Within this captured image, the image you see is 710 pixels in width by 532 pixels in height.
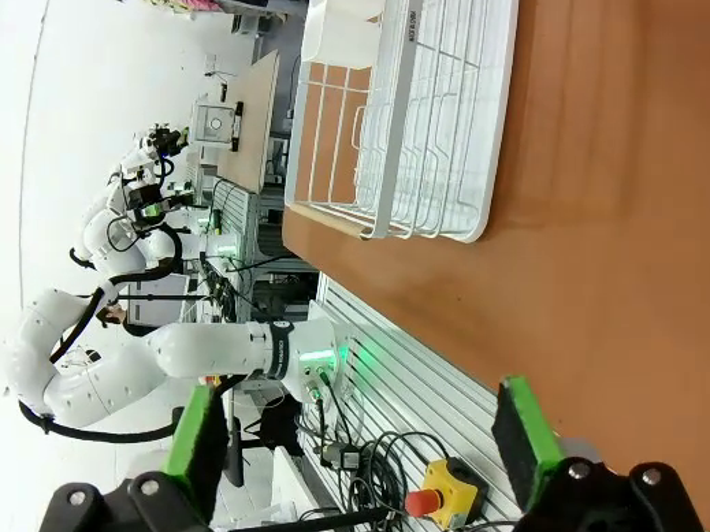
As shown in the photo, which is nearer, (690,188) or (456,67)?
(690,188)

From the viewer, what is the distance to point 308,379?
104.1 centimetres

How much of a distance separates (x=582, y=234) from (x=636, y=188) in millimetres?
70

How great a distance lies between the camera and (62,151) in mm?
4411

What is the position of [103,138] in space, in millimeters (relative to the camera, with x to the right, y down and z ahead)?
(-2625, -1330, 4591)

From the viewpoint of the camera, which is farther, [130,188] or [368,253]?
[130,188]

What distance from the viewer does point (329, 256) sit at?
0.934 meters

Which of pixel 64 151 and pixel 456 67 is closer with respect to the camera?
pixel 456 67

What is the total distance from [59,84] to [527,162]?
17.443 feet

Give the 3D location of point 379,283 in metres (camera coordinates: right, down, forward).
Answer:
(0.037, 0.027, 0.749)

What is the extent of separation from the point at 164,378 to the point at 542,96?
33.73 inches

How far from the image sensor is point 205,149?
286.4cm

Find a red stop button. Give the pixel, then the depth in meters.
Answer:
(431,498), 0.619 meters

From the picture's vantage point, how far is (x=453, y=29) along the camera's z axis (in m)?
0.601

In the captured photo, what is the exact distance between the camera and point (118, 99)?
15.050 feet

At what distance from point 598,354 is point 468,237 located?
20.0 cm

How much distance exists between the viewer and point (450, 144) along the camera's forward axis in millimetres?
601

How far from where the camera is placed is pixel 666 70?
32.7cm
